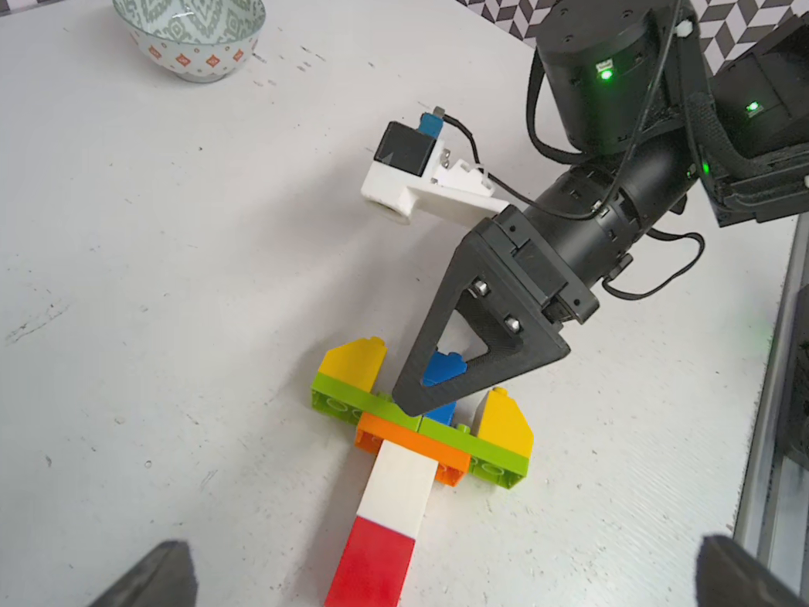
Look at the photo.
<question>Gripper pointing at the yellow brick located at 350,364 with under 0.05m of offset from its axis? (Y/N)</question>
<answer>N.</answer>
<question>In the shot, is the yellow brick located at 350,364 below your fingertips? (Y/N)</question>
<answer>N.</answer>
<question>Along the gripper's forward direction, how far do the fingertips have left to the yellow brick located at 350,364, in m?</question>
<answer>0.182m.</answer>
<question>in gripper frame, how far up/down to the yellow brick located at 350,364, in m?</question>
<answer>Down: 0.107m.</answer>
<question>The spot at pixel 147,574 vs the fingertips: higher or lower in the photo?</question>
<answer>Lower.</answer>
